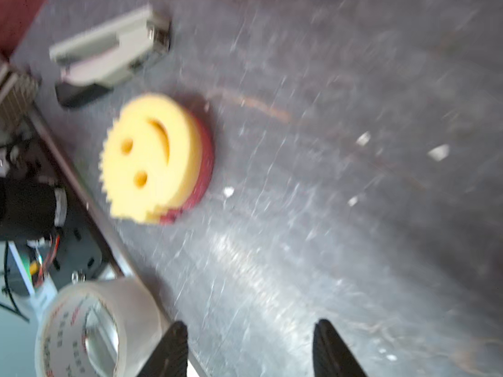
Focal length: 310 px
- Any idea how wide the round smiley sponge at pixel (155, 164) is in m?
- 0.104 meters.
